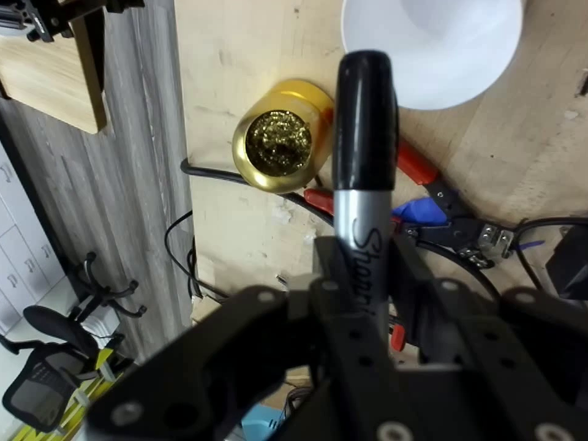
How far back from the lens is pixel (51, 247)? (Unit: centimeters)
Looks like 356.9 centimeters.

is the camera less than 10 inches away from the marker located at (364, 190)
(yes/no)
yes

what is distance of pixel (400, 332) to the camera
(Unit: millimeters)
Estimated at 446 millimeters.

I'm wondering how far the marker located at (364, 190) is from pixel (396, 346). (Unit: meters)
It comes to 0.344 meters.

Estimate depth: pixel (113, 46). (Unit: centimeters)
Estimated at 183.0 centimeters.

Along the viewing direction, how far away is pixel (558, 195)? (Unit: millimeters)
Roughly 303 millimeters from the viewpoint.

